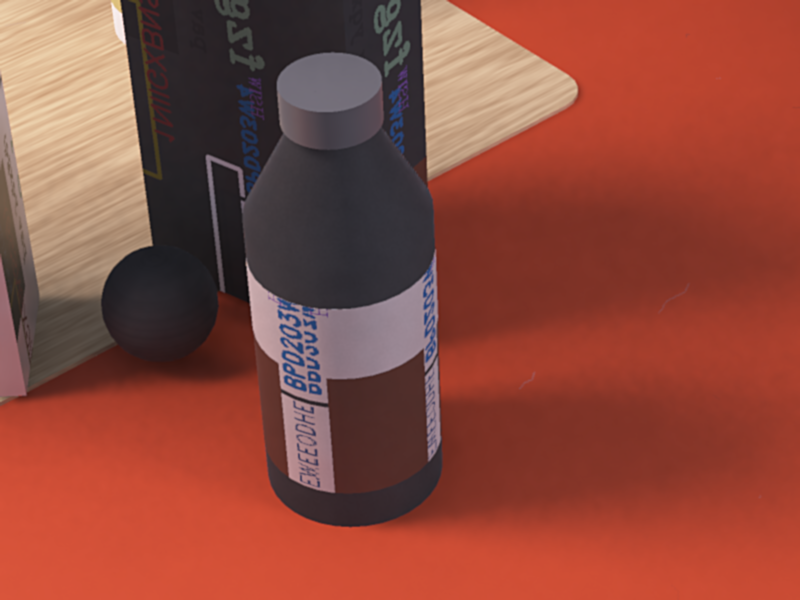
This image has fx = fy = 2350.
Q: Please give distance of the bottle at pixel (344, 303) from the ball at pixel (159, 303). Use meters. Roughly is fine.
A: 0.11 m
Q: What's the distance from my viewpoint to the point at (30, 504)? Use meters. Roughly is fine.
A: 0.76 m
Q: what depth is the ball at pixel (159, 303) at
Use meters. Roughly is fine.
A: 0.78 m
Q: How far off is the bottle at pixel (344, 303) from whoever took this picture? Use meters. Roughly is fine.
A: 0.69 m
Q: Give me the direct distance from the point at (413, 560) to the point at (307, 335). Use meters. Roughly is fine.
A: 0.09 m
